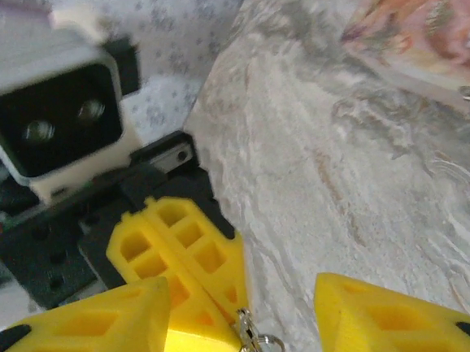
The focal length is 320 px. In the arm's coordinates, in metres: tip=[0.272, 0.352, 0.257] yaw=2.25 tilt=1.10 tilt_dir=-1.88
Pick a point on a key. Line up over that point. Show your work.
Key: pixel (244, 329)
Spot straight below the gripper: (468, 294)
Offset right in the picture ≈ -0.014 m
Offset up in the picture ≈ -0.012 m
Picture right, in the arm's axes = (cos(yaw), sin(yaw)) = (cos(2.25), sin(2.25)) = (-0.628, 0.778)
Picture up, in the arm's axes = (-sin(yaw), cos(yaw)) = (-0.778, -0.628)
Move = offset right · picture right + offset up · picture up = -0.014 · (-0.628, 0.778) + (-0.012) · (-0.778, -0.628) = (0.018, -0.003) m
Target = tip + move = (0.272, 0.352) + (0.018, -0.003) = (0.290, 0.349) m
Length of the move = √(0.018² + (-0.003)²) = 0.018 m
Already lined up (within 0.02 m)? 0.018 < 0.02, so yes
